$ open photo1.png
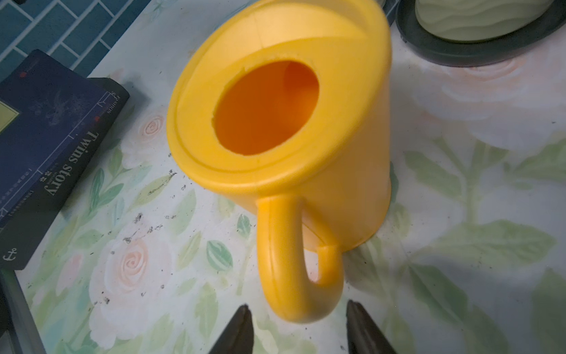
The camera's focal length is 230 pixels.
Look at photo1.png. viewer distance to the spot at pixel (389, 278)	14.8 cm
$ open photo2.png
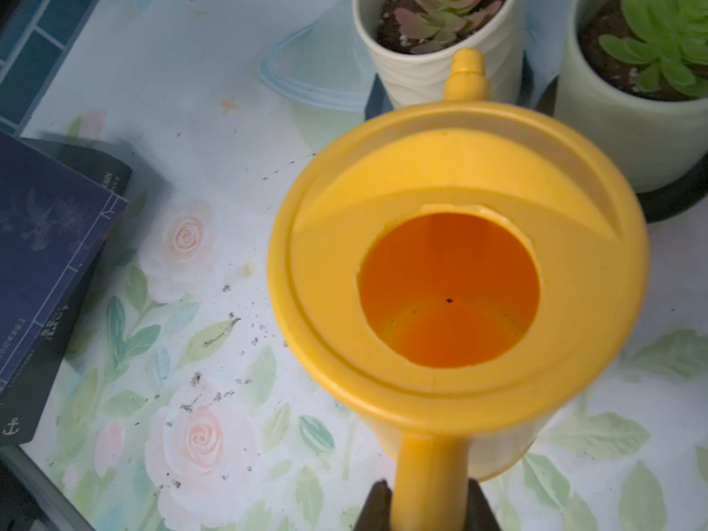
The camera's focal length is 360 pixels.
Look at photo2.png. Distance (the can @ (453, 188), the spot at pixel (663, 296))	21.9 cm
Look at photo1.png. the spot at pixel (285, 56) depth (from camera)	9.5 cm
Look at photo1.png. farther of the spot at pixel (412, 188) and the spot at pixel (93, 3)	the spot at pixel (93, 3)
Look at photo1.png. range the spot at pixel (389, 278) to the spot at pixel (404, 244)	2.4 cm
